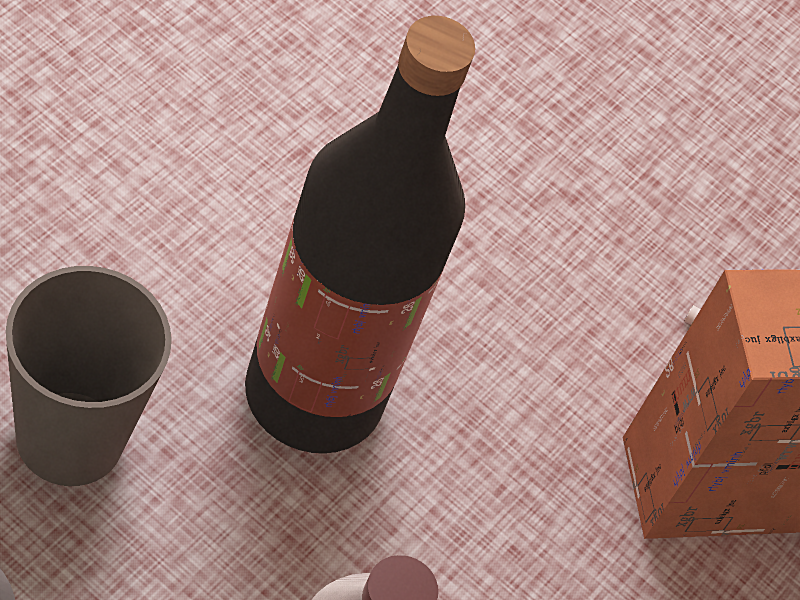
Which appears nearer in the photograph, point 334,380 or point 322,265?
point 322,265

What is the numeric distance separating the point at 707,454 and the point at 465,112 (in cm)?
30.0

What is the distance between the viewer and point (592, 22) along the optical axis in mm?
1396

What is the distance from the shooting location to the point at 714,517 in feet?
3.939

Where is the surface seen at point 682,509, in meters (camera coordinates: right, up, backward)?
(0.147, -0.109, -1.186)

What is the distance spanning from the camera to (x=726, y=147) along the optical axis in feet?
4.483

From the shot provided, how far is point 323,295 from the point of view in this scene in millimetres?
1079

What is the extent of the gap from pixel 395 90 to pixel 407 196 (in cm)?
5.8

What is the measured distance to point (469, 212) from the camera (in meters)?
1.301

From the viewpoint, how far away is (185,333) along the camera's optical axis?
48.03 inches

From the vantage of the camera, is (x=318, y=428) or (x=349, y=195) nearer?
(x=349, y=195)

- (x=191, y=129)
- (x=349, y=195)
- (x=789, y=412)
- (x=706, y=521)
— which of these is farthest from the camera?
(x=191, y=129)

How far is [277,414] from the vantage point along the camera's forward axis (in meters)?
1.180

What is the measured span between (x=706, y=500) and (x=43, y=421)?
344mm

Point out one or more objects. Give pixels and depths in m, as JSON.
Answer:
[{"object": "cup", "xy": [84, 360], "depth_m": 1.161}]

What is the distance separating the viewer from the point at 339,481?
1192 mm

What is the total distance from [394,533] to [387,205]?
22.6 cm

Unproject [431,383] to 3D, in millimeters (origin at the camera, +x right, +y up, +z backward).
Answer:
(17, -45, -1236)
